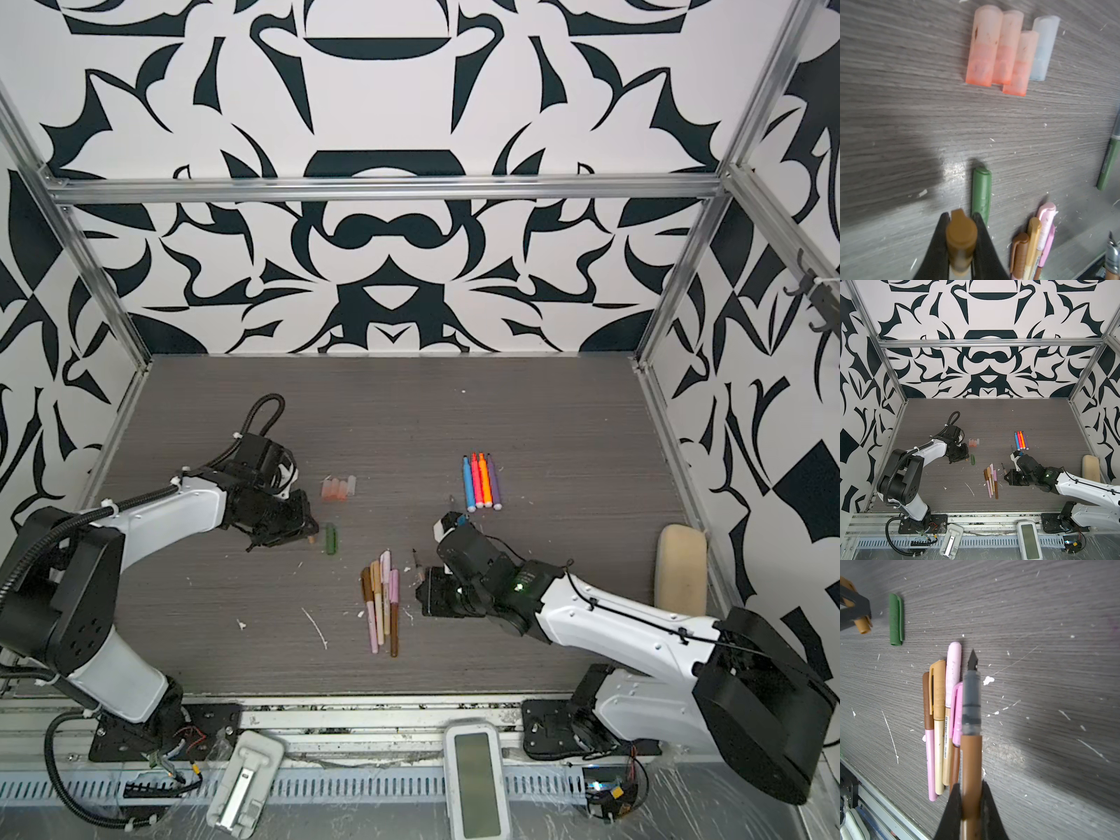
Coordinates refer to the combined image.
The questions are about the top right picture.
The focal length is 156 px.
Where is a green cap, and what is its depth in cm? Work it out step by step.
Pixel: (981, 191)
Edges: (971, 194), (991, 195)
Span in pixels = √((991 - 971)² + (195 - 194)²) = 20 px
True span ≈ 1.5 cm
Distance from the camera = focal length × true span / span in pixels = 156 × 1.5 / 20 = 11.7 cm
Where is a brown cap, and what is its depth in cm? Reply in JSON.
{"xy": [961, 238], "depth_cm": 6.3}
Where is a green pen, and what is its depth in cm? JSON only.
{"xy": [1109, 164], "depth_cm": 22.7}
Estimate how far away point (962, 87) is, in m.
0.097
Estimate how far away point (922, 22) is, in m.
0.078
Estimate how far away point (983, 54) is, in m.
0.084
